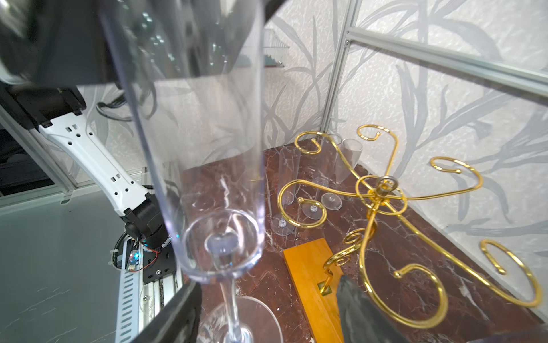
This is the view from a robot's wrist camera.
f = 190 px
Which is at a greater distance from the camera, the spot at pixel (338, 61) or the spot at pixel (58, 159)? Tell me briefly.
Farther: the spot at pixel (338, 61)
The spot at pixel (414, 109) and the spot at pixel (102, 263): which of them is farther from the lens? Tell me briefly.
The spot at pixel (414, 109) is further.
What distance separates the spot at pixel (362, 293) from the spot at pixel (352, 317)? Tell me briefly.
Approximately 0.4 inches.
